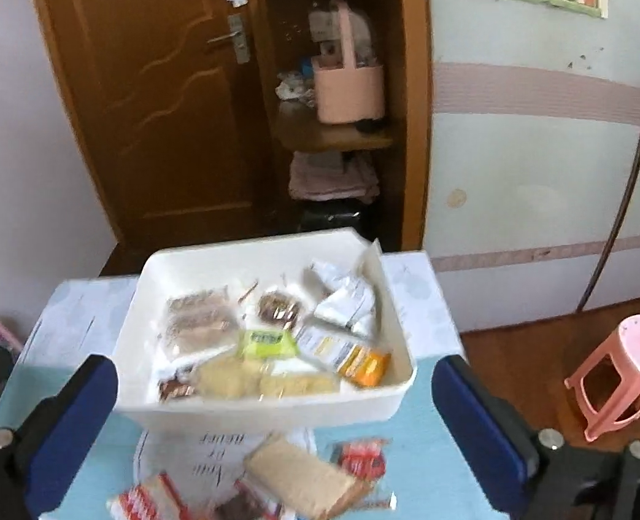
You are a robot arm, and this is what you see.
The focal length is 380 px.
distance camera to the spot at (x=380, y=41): 786 mm
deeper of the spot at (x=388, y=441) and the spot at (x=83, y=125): the spot at (x=83, y=125)
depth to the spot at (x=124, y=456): 348 mm
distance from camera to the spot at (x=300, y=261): 522 mm
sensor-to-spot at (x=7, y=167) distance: 913 mm
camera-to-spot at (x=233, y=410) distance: 324 mm
